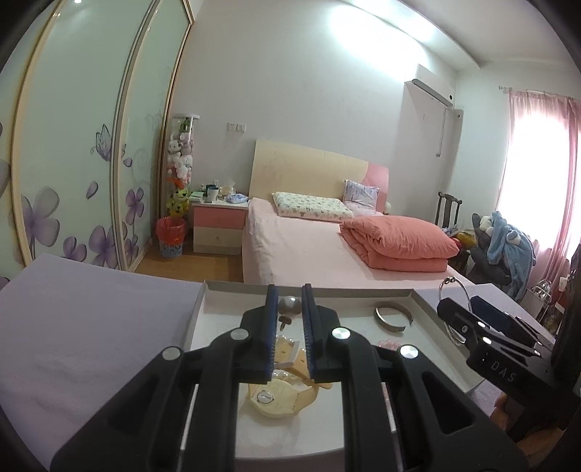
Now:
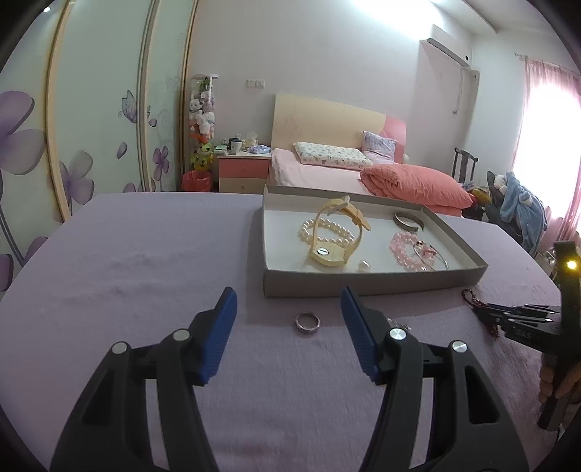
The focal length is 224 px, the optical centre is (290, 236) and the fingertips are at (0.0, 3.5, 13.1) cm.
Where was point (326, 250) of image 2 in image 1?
[271, 394]
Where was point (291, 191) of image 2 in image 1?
[236, 288]
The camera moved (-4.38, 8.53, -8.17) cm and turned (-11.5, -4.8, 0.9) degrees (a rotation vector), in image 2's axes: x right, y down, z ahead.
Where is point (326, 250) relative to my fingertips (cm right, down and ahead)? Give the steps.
Same point in image 1: (271, 394)
Lens distortion: too large to triangulate
Estimated depth ≈ 26.5 cm
Right of the camera ≈ 4.4 cm
Down from the camera ≈ 1.6 cm
From the fingertips = (right, down, depth) − fingertips = (4.4, 1.6, 26.5) − (0.0, 3.5, 13.1) = (4.4, -1.9, 13.4) cm
Would closing now pinch that exact spot? no
